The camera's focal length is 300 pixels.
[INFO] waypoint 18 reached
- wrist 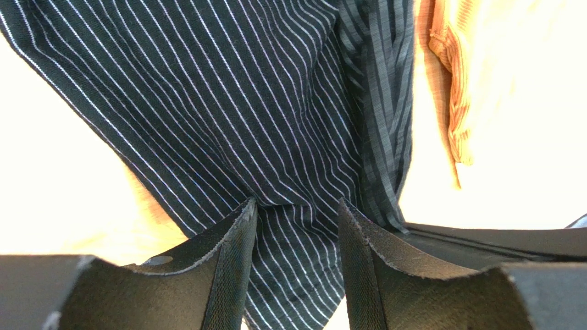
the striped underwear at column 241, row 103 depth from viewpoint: 13.0 cm.
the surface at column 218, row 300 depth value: 7.6 cm.
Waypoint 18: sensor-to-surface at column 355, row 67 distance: 15.7 cm.
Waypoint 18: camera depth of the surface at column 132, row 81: 11.3 cm.
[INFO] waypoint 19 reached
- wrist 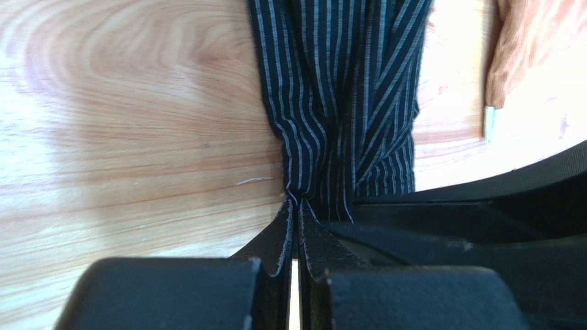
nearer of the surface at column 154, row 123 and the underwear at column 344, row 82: The surface at column 154, row 123.
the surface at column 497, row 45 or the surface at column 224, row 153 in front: The surface at column 224, row 153.
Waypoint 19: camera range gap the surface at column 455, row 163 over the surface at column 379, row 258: 14.4 cm.
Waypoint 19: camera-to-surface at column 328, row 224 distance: 13.0 cm.
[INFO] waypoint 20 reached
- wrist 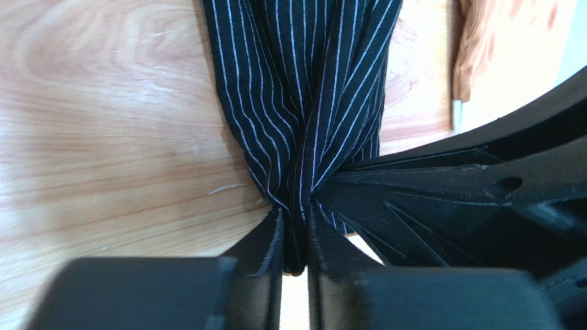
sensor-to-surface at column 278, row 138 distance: 13.1 cm.
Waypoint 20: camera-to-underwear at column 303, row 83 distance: 12.8 cm.
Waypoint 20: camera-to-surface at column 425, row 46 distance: 21.0 cm.
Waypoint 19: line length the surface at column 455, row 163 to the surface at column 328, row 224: 17.3 cm.
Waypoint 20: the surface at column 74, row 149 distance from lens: 9.1 cm.
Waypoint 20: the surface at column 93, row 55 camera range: 8.9 cm.
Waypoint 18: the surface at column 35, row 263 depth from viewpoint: 3.4 cm.
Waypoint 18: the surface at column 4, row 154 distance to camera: 10.4 cm.
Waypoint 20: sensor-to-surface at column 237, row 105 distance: 12.1 cm.
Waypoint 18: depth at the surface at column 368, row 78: 15.7 cm.
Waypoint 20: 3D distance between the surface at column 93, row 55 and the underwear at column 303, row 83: 7.5 cm.
